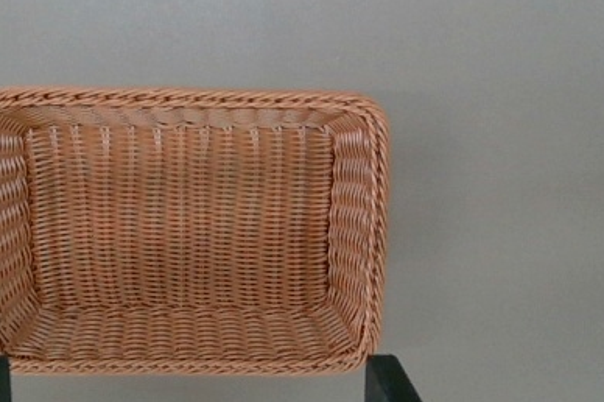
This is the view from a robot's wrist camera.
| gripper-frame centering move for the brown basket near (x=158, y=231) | left 54 millimetres; down 55 millimetres |
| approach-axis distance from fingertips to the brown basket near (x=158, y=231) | 385 millimetres |
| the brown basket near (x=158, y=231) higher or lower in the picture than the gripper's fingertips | higher |
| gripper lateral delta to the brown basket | left 54 millimetres |
